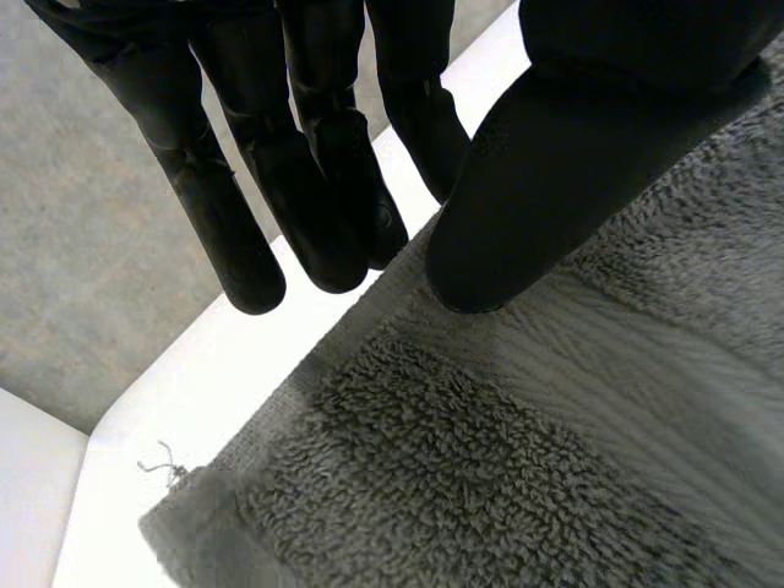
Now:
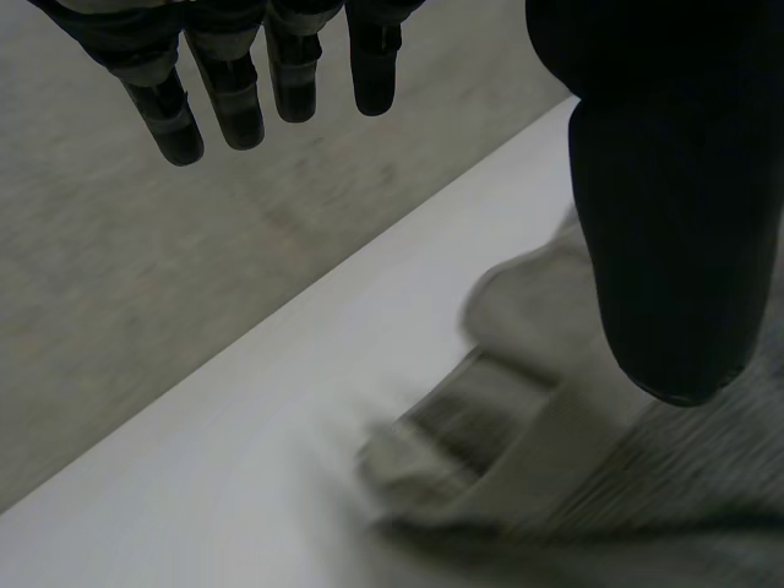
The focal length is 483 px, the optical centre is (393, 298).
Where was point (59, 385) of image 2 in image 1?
[168, 253]
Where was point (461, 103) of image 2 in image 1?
out of view
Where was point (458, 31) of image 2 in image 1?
out of view
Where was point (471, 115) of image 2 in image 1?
out of view
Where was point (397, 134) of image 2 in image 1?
out of view
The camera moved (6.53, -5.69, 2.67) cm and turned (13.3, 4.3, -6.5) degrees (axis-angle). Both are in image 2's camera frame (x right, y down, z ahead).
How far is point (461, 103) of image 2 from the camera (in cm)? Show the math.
In image 1: out of view, so can't triangulate
Depth by eye ≈ 81.0 cm
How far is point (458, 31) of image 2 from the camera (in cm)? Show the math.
In image 1: out of view, so can't triangulate
Depth by eye ≈ 78.8 cm
